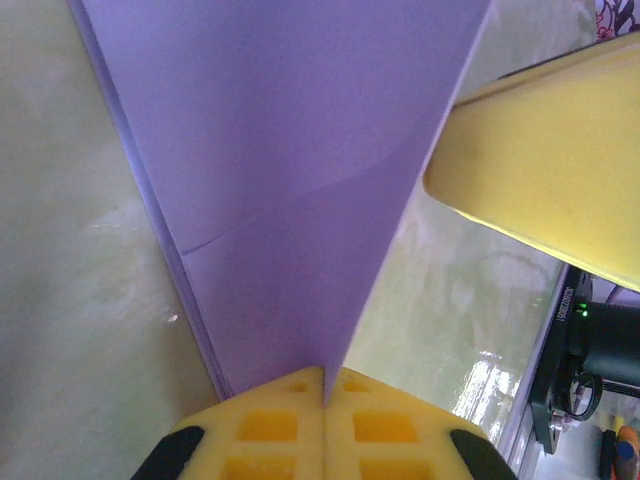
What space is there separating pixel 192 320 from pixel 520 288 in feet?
0.74

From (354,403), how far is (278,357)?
0.068 ft

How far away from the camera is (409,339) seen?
140 mm

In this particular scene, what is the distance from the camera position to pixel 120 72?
63mm

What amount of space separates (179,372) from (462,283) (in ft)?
0.44

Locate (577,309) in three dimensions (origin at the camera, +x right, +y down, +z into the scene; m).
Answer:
(0.217, 0.059, 0.328)

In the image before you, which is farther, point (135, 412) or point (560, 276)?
point (560, 276)

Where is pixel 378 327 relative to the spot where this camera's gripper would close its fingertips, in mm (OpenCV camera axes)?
(17, -2, 29)

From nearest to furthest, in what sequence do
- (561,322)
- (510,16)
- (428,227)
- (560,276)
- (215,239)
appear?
(215,239)
(428,227)
(510,16)
(561,322)
(560,276)

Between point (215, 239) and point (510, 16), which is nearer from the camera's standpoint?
point (215, 239)

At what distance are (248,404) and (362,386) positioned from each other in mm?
23

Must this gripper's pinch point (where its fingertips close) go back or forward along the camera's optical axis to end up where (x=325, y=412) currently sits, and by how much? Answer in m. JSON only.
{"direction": "back", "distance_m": 0.027}

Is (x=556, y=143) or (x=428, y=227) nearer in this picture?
(x=556, y=143)

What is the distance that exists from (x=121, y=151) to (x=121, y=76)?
1.2cm

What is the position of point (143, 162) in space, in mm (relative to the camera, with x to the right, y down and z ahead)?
(-30, -13, 67)

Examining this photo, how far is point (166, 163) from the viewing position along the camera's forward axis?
6.9 cm

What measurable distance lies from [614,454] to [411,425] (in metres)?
0.71

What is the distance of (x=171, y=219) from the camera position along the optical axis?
0.07 m

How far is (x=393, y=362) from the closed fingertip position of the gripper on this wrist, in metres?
0.04

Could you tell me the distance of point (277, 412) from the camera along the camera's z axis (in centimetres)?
7.0

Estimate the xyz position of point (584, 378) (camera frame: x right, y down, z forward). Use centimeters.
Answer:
(21.3, 11.2, 31.3)

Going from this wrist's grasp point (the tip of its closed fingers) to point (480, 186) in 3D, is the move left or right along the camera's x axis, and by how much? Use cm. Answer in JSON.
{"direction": "right", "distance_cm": 2.5}

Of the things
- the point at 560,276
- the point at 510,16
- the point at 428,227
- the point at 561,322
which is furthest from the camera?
the point at 560,276

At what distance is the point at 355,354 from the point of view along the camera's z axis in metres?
0.12

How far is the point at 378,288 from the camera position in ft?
0.40

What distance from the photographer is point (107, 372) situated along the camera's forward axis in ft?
0.21

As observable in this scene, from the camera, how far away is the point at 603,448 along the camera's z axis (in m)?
0.58
